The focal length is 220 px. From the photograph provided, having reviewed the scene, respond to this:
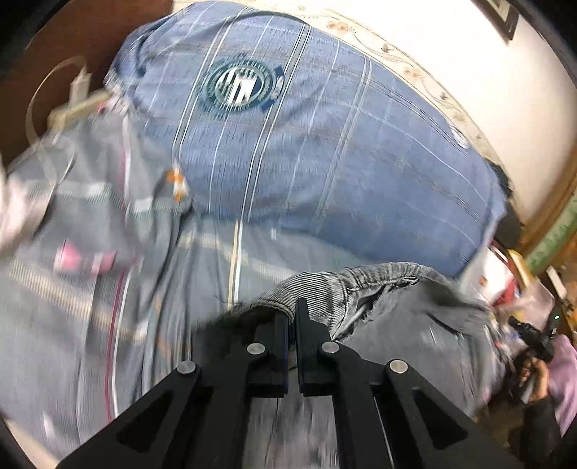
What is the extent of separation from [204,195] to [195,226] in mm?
67

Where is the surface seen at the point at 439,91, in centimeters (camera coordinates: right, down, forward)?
(58.8, -60.3, 55.1)

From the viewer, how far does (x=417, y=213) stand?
1.767ft

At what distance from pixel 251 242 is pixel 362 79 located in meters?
0.436

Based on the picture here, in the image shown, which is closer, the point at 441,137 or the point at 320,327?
the point at 320,327

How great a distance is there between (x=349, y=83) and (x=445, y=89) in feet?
1.926

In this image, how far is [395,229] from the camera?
0.547 metres

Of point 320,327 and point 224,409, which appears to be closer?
point 224,409

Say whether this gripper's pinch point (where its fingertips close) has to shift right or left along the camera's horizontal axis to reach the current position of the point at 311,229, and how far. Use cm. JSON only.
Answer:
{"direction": "right", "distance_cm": 5.4}

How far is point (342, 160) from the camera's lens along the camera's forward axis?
0.441 metres

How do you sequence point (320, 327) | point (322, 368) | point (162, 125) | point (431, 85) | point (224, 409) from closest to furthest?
point (224, 409), point (322, 368), point (320, 327), point (162, 125), point (431, 85)

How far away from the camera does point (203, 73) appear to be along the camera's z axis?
0.313 meters

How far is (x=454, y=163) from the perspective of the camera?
500 millimetres

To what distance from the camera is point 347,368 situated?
6.7 centimetres

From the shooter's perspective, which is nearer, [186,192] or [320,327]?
[320,327]

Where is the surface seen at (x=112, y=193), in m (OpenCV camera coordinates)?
(-0.241, -0.073, 0.231)

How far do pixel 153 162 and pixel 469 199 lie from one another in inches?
35.02

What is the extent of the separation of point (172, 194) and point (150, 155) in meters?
0.086

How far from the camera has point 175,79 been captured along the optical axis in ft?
0.992

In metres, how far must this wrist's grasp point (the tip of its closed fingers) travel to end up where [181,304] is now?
0.208

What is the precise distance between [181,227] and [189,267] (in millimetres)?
99

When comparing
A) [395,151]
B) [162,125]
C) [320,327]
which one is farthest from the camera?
[395,151]

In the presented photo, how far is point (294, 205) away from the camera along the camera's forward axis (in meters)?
0.464

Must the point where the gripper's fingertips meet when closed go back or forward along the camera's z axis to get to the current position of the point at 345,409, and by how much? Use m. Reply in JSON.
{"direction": "back", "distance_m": 0.080}

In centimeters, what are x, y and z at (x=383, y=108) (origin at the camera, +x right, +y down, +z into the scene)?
(22.0, -31.7, 40.6)

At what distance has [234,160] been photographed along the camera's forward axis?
1.304ft

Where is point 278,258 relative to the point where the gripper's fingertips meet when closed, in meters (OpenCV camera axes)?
(-0.016, -0.013, 0.292)
